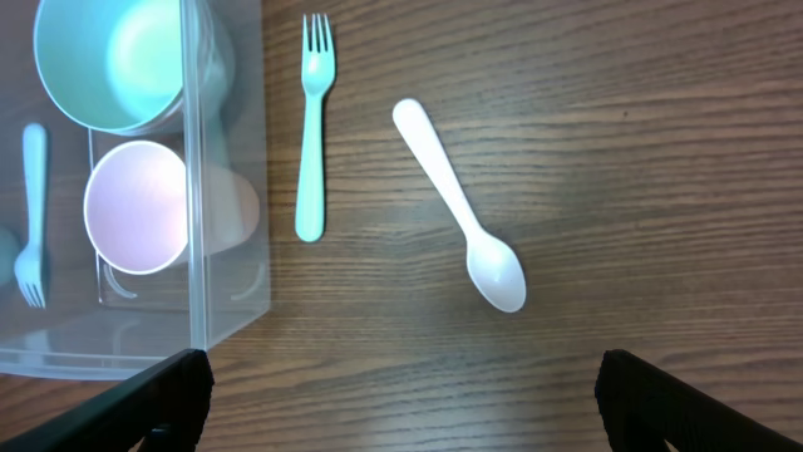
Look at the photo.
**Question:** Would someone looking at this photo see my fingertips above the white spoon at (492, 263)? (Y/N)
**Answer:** N.

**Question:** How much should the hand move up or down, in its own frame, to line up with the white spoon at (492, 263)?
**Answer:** Move the gripper 6.3 cm down.

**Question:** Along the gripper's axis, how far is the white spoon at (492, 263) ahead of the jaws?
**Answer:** The white spoon at (492, 263) is 16.2 cm ahead.

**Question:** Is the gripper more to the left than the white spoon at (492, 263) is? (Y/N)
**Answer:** Y

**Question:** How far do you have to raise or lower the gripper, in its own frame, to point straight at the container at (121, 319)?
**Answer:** Go 13.7 cm down.

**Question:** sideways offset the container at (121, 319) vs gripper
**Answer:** 22.8 cm to the left, approximately.

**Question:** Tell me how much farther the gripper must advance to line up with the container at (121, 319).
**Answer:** Close to 19.5 cm.

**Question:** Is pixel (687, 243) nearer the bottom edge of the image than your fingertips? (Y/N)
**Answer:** N.

